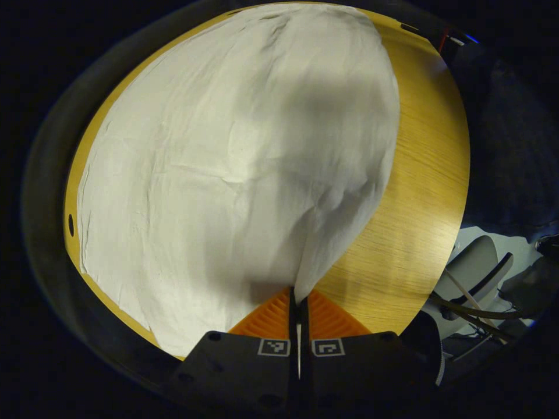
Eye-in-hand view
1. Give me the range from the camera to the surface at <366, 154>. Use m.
0.120 m, roughly.
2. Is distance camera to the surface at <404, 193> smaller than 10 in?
Yep.
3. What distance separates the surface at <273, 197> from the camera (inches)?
It's roughly 5.3 in from the lens.
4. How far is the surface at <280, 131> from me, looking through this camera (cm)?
Looks like 12.8 cm.
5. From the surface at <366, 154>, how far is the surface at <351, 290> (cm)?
Around 12.7 cm, point to point.
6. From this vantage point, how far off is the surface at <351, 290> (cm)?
Looks like 13.7 cm.
